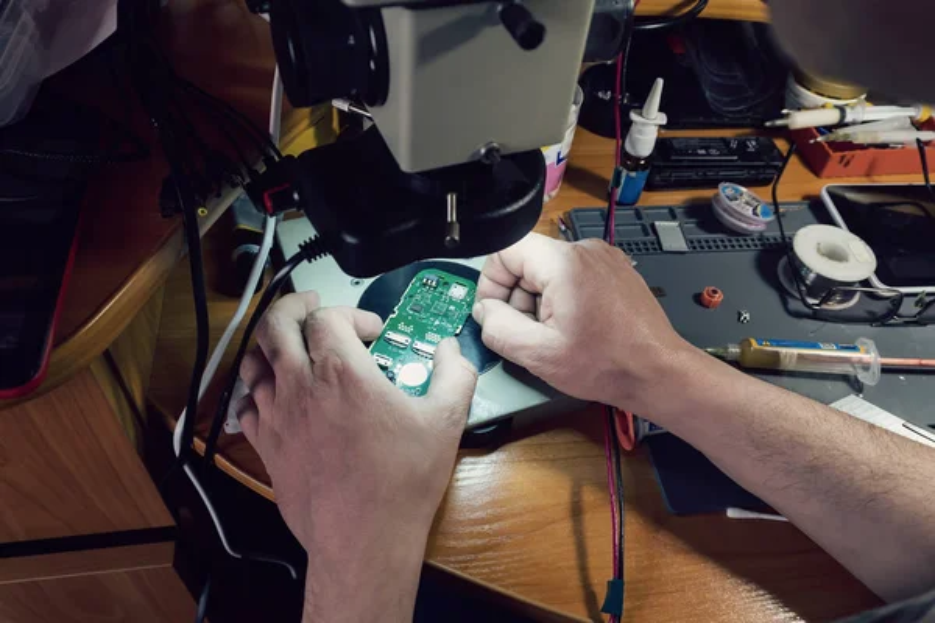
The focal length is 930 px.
Distance between the point at (918,92) and the spray bottle at (641,147) please
14.9in
Distance between the circuit board component at (423,327) and the solder wick spool at (828,263) please
12.8in
Distance between the point at (310,167) and the point at (393,357) please
6.4in
Tell me the distance from the viewpoint to the point at (868,443).
Somewhere near 23.2in.
What's the distance from my viewpoint to the solder wick spool at (828,263)?
Around 28.6in.
Estimate the distance between the camera and the spray bottle at (641,147).
Estimated at 30.2in.
Is it more than 10in from the camera to the circuit board component at (423,327)? Reply YES or NO.
YES
The point at (393,357) or the point at (918,92), which one's closer?
The point at (918,92) is the nearer one.
